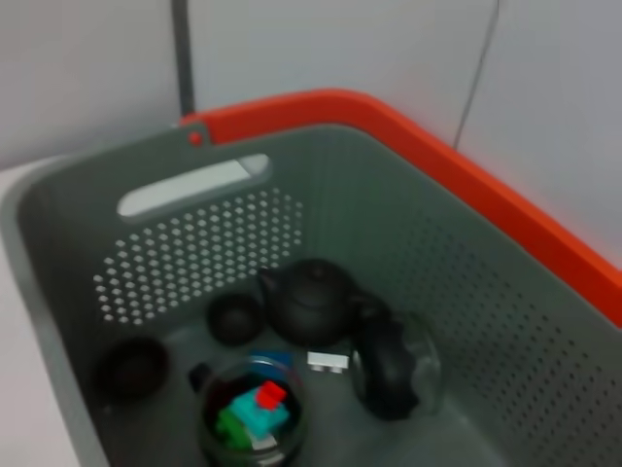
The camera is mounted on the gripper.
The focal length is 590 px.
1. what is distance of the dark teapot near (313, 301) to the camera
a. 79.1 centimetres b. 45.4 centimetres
b
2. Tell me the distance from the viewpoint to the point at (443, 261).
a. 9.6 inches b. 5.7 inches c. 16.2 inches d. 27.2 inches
c
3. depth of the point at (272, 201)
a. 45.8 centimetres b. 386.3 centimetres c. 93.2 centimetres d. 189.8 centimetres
a
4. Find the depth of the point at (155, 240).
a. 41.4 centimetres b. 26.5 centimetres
a
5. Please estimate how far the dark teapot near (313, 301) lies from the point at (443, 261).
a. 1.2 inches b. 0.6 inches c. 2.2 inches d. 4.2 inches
d
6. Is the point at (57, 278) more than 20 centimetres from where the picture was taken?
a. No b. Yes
b
